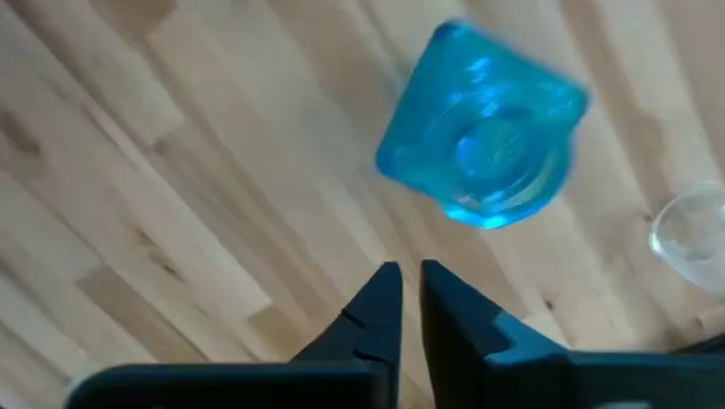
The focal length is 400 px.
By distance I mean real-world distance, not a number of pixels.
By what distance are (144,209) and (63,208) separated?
2.51 inches

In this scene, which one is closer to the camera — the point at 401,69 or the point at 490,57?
the point at 490,57

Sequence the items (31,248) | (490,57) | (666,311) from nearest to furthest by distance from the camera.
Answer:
1. (490,57)
2. (666,311)
3. (31,248)

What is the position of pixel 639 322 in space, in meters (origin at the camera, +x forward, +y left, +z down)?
(0.293, -0.211, 0.090)

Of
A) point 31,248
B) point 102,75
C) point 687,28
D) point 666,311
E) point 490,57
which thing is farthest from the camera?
point 31,248

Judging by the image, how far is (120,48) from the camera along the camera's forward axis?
0.249 meters

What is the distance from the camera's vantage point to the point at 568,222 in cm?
26.7

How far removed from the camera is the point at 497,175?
14.2cm

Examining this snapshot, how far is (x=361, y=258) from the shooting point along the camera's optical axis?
29.3 cm

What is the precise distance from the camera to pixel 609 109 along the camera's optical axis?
0.236 m

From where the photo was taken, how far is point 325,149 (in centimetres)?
26.3

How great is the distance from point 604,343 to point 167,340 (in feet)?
1.181

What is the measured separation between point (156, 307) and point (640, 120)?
14.86 inches

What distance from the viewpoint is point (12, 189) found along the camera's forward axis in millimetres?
296

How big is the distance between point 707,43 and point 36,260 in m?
0.486

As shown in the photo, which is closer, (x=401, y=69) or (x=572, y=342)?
(x=401, y=69)

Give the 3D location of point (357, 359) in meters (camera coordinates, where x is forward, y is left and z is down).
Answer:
(0.058, 0.001, 0.023)

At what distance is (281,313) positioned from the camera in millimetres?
320

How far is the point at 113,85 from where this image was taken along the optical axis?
25.9 cm

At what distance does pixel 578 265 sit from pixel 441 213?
0.353 ft

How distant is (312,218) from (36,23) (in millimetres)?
207

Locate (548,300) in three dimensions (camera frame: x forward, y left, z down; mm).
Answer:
(292, -140, 72)

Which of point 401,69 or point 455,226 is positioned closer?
point 401,69
